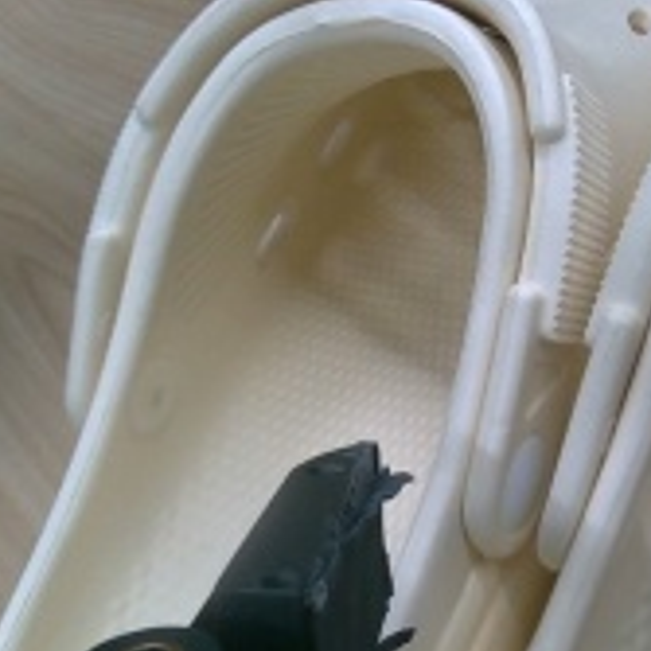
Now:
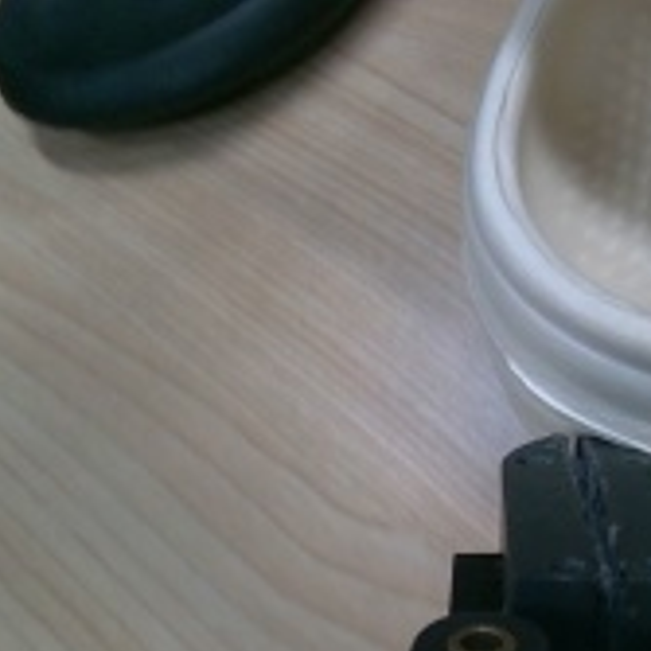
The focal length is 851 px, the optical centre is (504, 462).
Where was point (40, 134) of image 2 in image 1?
out of view
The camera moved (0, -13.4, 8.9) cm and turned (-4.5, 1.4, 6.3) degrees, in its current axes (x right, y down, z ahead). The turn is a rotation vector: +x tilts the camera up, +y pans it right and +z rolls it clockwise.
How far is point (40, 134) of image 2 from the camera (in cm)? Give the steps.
Same point in image 1: out of view, so can't triangulate
Depth by eye ≈ 23.2 cm
